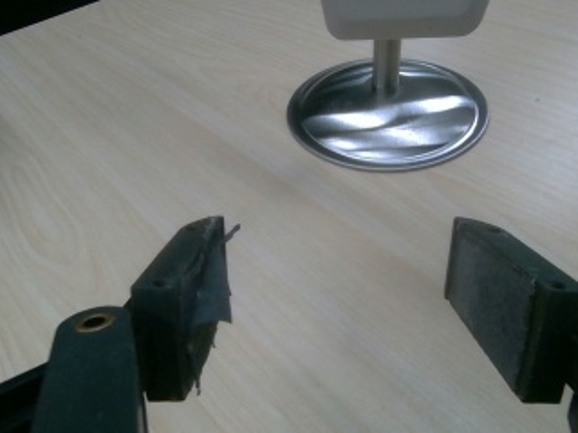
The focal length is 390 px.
Of the spot at pixel (194, 36) and the spot at pixel (394, 47), the lower depth value goes to the spot at pixel (394, 47).
The distance between the lens and the spot at pixel (484, 74) is 31.2 cm.
Between the spot at pixel (418, 370) and the spot at pixel (158, 271), the one closer to the camera is the spot at pixel (158, 271).
The z-distance from the camera to the spot at pixel (188, 296) is 7.4 cm.
The camera's distance to the spot at pixel (282, 132) comes out to 29.2 cm.
